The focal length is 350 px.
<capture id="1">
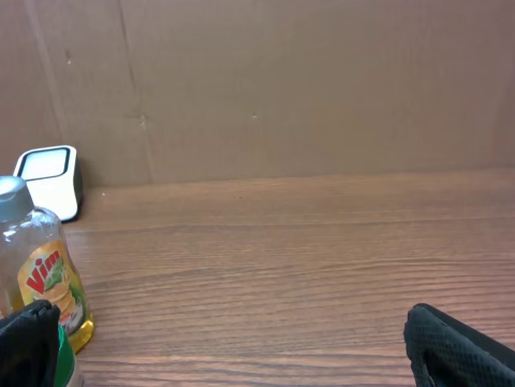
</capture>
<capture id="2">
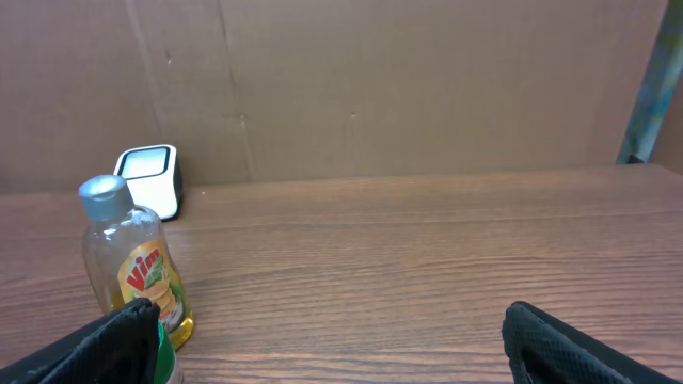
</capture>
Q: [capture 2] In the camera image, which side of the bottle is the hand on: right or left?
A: Right
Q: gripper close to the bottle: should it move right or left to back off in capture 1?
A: Right
